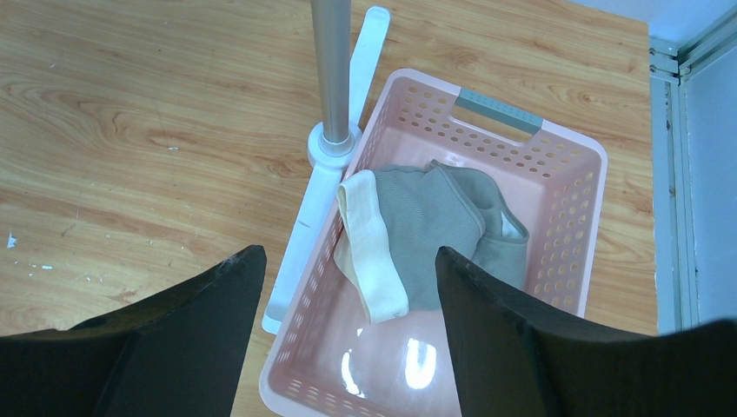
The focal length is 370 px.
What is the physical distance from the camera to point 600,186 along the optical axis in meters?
0.321

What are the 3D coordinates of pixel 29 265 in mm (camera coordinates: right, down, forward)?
(-299, 53, 330)

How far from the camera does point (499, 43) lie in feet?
1.536

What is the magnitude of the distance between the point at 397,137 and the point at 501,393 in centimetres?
34.6

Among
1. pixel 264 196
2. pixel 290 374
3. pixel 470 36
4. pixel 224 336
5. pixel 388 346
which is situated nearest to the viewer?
pixel 224 336

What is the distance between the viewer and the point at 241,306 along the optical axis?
0.122 metres

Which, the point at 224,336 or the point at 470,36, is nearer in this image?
the point at 224,336

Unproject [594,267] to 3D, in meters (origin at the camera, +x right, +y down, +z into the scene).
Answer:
(0.240, 0.063, 0.387)

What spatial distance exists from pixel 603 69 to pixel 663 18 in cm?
12.8

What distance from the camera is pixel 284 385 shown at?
270 mm

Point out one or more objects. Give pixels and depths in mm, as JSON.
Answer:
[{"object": "light grey briefs", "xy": [443, 225], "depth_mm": 323}, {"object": "pink basket", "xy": [564, 173], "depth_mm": 372}]

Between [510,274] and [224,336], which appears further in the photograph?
[510,274]

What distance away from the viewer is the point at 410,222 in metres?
0.320

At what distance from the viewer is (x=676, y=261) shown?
0.429 m

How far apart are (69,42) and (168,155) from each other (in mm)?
181

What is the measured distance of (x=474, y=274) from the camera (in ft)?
0.361

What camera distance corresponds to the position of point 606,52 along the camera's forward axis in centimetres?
48.3

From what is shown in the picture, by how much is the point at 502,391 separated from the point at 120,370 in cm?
7.4
